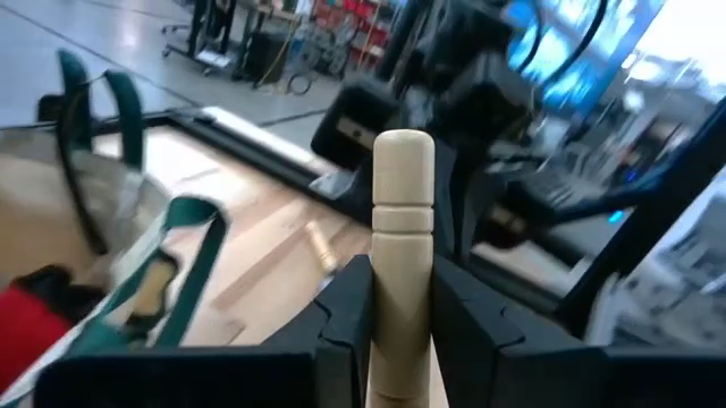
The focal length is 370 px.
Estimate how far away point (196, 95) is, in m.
3.217
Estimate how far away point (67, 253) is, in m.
0.242
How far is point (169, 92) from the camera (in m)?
3.057
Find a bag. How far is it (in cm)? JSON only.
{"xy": [89, 215], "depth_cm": 23.8}
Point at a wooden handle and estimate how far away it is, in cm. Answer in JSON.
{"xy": [402, 249], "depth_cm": 9.6}
